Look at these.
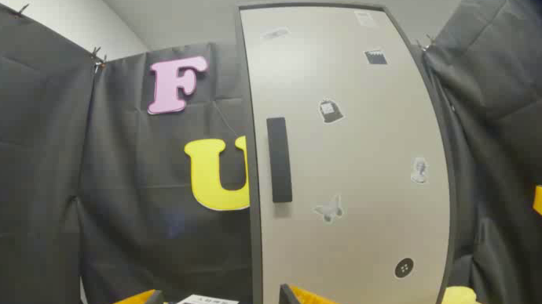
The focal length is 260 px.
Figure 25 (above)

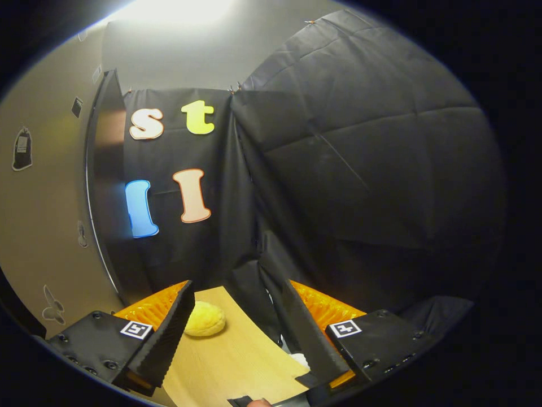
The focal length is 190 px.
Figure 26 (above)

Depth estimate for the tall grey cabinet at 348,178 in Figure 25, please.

About 41 cm.

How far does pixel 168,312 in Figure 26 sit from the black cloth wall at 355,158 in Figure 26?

About 52 cm.

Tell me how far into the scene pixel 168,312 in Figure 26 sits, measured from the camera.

About 8 cm.

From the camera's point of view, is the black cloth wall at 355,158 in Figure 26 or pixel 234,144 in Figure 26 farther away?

Pixel 234,144 in Figure 26.

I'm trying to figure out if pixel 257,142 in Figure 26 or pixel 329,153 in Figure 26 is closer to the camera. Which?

Pixel 329,153 in Figure 26.

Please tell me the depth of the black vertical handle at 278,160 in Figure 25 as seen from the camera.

About 40 cm.

